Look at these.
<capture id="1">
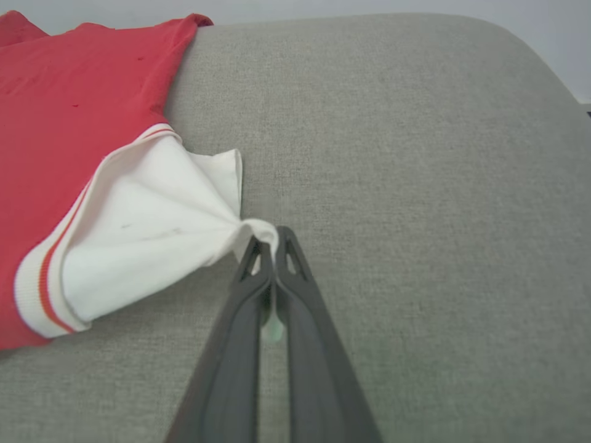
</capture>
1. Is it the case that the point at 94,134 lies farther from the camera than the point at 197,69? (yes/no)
no
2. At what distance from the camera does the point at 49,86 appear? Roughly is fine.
About 24 centimeters from the camera.
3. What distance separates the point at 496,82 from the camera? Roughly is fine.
Its depth is about 25 centimeters.
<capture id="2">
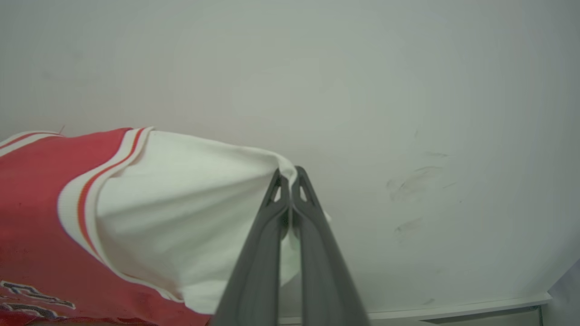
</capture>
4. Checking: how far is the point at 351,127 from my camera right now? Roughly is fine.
Roughly 29 centimeters from the viewpoint.
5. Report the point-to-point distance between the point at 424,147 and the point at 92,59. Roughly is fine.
Estimated: 42 centimeters.
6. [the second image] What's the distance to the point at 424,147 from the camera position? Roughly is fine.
I'd say 31 centimeters.
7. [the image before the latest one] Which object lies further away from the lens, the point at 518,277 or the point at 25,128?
The farther one is the point at 25,128.
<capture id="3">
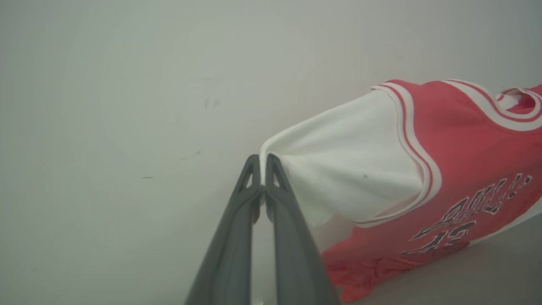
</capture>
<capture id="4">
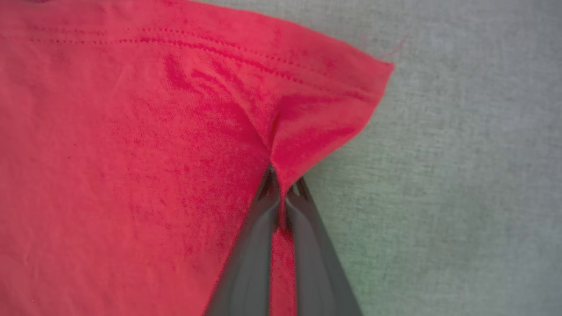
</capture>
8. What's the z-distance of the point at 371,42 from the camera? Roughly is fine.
Somewhere near 9 centimeters.
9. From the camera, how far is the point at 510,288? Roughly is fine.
Estimated at 11 centimeters.
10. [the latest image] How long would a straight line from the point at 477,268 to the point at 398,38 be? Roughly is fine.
Best guess: 12 centimeters.
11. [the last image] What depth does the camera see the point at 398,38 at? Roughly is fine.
9 centimeters or so.
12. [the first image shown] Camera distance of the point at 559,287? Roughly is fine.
Roughly 16 centimeters from the viewpoint.
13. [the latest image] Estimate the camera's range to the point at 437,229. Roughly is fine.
Roughly 10 centimeters from the viewpoint.
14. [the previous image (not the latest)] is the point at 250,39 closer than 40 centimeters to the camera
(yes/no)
yes
